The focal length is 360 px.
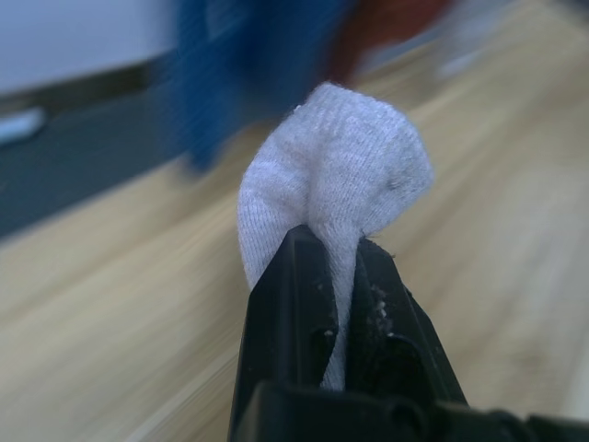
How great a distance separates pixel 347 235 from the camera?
0.076m

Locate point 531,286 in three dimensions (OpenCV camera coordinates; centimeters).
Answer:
(13.9, 3.9, 20.8)

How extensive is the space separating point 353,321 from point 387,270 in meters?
0.012

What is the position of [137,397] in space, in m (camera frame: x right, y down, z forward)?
(-0.064, 0.072, 0.143)

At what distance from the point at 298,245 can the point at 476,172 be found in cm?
24.1

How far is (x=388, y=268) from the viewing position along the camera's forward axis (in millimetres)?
72

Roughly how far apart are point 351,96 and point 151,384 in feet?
0.444

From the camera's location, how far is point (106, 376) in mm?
146

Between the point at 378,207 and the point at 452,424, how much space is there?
4.8 centimetres

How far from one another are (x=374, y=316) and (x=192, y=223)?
157mm

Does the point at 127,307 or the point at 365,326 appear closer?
the point at 365,326

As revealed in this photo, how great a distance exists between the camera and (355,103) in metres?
0.089

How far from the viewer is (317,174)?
0.085 m

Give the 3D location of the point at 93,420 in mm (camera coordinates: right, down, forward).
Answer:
(-79, 78, 137)

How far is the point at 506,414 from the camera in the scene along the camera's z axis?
5.1 cm

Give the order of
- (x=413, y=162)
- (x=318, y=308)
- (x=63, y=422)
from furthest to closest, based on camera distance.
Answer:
(x=63, y=422)
(x=413, y=162)
(x=318, y=308)

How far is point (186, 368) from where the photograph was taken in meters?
0.155

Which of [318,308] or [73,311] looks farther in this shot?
[73,311]

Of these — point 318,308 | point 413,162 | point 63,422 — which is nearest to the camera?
point 318,308

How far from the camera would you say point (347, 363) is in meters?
0.069

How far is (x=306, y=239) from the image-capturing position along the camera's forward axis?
0.247 feet

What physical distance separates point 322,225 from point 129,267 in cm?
14.2
